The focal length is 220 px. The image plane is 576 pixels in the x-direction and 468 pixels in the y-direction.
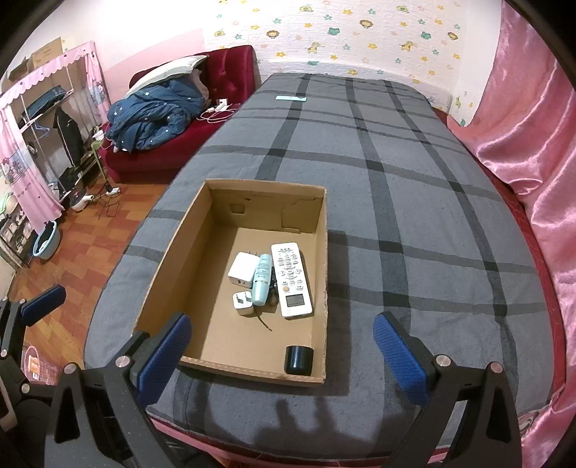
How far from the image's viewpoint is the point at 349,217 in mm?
470

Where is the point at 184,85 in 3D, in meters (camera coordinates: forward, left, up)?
(1.130, 0.703, 1.169)

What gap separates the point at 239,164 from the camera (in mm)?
594

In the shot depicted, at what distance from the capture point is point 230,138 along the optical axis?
706 mm

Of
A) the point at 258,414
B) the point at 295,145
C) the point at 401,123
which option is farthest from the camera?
the point at 401,123

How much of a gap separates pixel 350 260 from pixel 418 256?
15.6cm

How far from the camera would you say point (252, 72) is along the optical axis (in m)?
1.319

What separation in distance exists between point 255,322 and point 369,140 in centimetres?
73.8

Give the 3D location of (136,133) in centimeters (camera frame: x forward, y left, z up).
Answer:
(107.3, 97.1, 77.2)

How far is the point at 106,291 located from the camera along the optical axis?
14.03 inches

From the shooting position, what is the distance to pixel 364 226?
45.4cm

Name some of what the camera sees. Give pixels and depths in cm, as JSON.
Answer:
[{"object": "cardboard box", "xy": [169, 252], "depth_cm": 28.1}, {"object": "grey plaid blanket", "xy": [414, 216], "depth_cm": 47.1}]

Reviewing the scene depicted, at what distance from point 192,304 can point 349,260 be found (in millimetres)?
292

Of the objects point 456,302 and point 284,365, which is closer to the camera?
point 284,365

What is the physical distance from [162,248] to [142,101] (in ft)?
4.411

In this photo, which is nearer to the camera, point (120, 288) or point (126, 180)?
point (120, 288)

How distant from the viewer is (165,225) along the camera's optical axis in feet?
1.507

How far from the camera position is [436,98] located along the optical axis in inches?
46.14
